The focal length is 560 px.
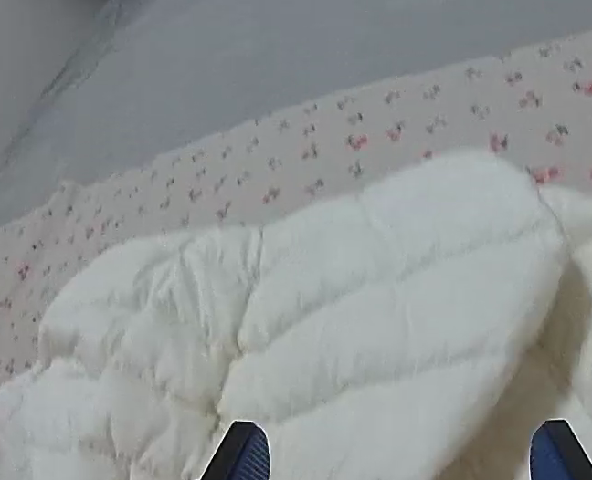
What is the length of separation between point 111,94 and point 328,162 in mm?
529

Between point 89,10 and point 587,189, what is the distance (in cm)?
197.0

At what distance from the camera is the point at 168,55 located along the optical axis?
72.8cm

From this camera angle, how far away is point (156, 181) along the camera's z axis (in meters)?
0.48

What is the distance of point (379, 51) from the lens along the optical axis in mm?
416

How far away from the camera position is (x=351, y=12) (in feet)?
1.63

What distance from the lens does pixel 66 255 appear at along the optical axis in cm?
49.4

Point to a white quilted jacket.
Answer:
[398, 378]

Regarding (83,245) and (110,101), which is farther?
(110,101)

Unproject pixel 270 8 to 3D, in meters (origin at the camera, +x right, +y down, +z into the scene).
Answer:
(-0.038, -0.272, 0.627)

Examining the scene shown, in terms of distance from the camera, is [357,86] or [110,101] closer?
[357,86]

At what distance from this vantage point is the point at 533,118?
28.1 cm

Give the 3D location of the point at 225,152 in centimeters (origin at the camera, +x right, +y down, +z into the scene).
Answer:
(-5.7, -6.9, 44.1)

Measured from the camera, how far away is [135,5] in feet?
3.84

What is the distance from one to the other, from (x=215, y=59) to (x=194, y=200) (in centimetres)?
25.3

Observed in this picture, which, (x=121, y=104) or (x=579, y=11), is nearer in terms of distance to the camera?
(x=579, y=11)

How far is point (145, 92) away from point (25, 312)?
1.043ft

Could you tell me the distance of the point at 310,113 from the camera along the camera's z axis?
0.41 m
